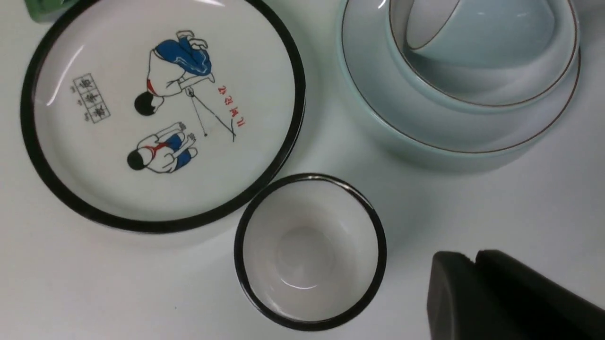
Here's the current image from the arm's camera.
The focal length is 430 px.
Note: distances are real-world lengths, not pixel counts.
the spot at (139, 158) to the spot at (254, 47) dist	4.5 inches
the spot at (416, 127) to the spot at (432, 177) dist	1.5 inches
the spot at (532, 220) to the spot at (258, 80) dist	8.5 inches
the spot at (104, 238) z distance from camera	11.2 inches
